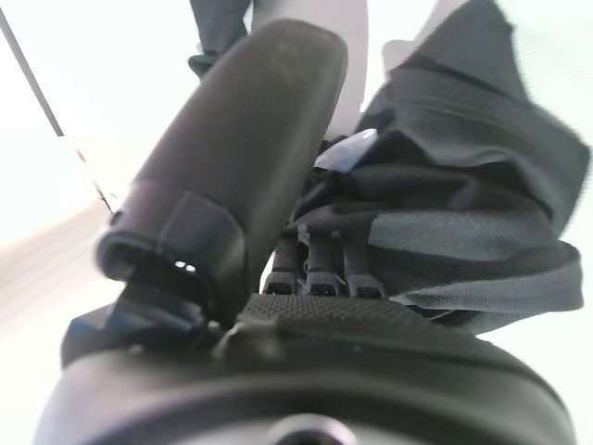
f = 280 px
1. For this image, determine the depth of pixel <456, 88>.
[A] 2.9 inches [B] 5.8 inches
[B] 5.8 inches
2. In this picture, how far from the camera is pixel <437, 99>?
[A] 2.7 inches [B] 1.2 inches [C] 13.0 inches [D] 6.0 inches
[D] 6.0 inches
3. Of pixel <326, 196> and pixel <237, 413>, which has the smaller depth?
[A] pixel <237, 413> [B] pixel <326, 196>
[A] pixel <237, 413>
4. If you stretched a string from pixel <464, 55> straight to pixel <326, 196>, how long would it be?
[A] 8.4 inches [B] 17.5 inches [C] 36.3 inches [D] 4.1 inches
[D] 4.1 inches
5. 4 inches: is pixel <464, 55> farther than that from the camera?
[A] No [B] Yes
[B] Yes
